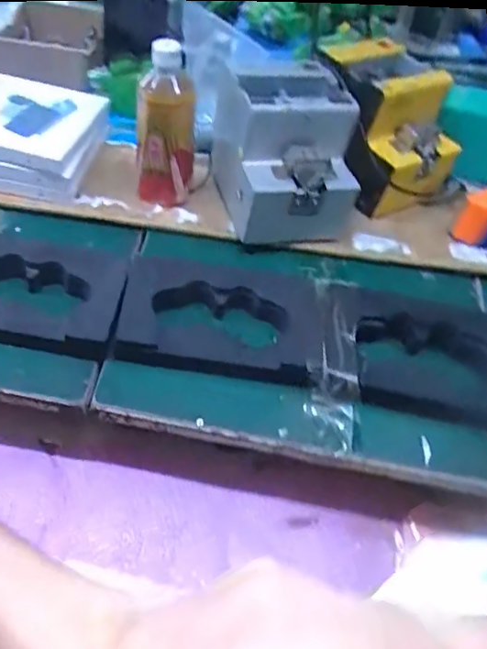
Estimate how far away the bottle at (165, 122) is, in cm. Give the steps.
Endpoints: (170, 38), (163, 207)
True span: about 19.8 cm
Span in the image = sqrt((170 - 163)^2 + (207 - 38)^2) = 169 px
Focal length: about 530 px
Depth = focal length * true span / span in the image = 530 * 19.8 / 169 = 62.1 cm
